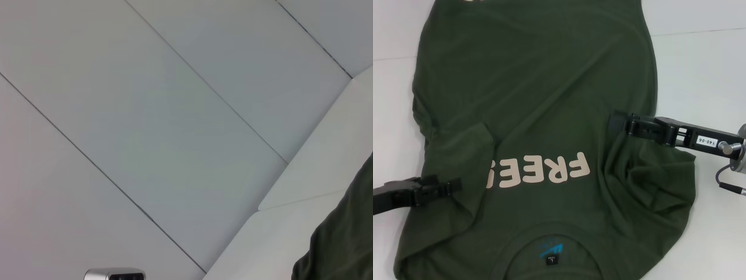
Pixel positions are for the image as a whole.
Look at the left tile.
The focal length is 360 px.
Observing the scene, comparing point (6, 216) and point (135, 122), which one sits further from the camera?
point (135, 122)

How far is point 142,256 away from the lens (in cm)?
87.0

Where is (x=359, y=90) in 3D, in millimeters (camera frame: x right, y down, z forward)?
(488, -140, 1040)

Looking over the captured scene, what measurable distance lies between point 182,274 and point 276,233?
27.9 cm

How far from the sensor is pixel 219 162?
3.283 ft

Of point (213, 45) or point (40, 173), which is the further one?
point (213, 45)

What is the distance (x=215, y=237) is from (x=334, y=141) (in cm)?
37.8

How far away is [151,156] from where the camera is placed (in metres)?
0.946

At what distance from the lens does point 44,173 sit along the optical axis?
85.3 centimetres

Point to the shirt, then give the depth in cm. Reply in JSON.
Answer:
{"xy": [347, 250], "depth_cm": 49.5}

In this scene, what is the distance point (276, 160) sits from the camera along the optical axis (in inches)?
41.61

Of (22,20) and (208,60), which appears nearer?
(22,20)

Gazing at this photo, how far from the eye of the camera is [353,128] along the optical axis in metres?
0.852

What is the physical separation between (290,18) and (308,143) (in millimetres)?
435

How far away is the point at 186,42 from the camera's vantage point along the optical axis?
1.072 metres

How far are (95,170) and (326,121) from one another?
66.4 cm

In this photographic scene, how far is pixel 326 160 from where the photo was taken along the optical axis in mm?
834

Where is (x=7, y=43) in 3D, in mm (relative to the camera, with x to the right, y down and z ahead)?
(-437, -237, 905)
